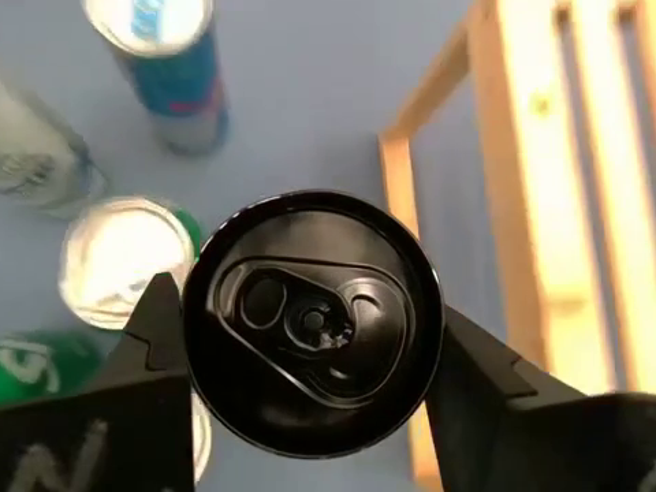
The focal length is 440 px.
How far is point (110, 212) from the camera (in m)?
0.183
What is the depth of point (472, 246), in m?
0.328
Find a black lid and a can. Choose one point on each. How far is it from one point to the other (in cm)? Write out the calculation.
Black lid: at (312, 294), depth ≈ 9.6 cm
Can: at (157, 32), depth ≈ 18.7 cm
Difference in the image plane ≈ 11.9 cm
Depth difference = 18.7 − 9.6 = 9.1 cm
Straight-line distance = √(difference in the image plane² + depth difference²) = √(11.9² + 9.1²) = 15.0 cm
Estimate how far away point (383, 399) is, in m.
0.095
